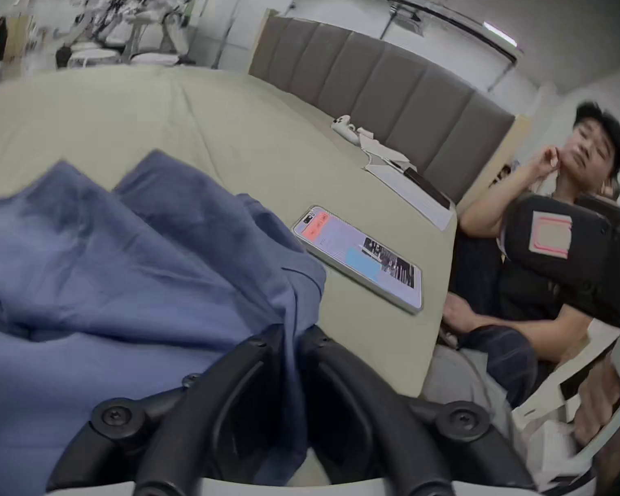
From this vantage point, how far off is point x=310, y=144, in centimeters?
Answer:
The camera is 42.6 centimeters from point x=310, y=144.
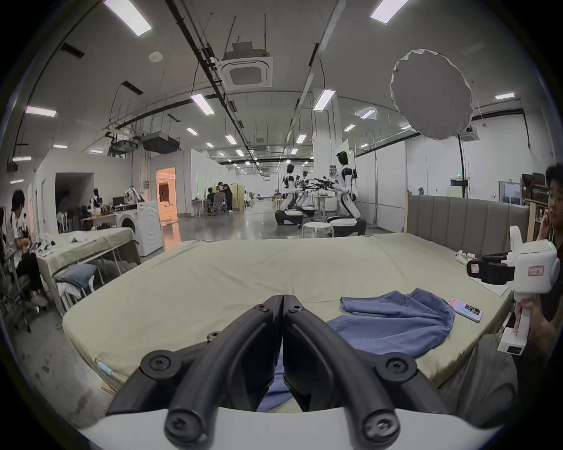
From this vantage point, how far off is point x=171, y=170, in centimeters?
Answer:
The camera is 642.7 centimeters from point x=171, y=170.
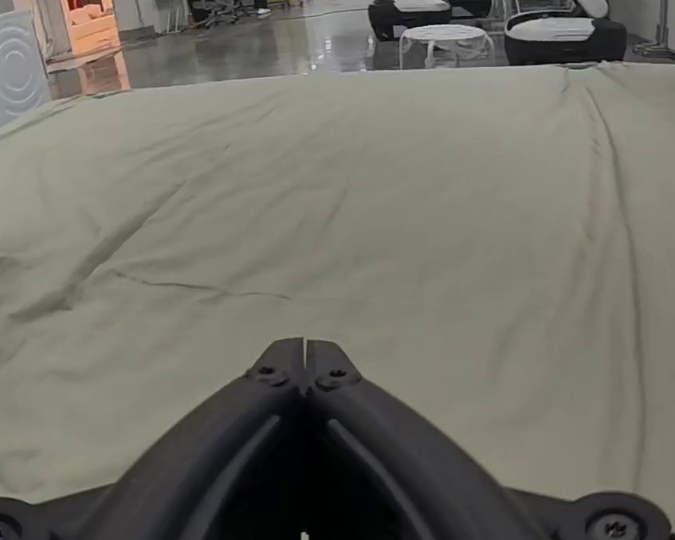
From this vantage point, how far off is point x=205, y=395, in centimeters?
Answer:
The camera is 30.2 centimeters from point x=205, y=395.
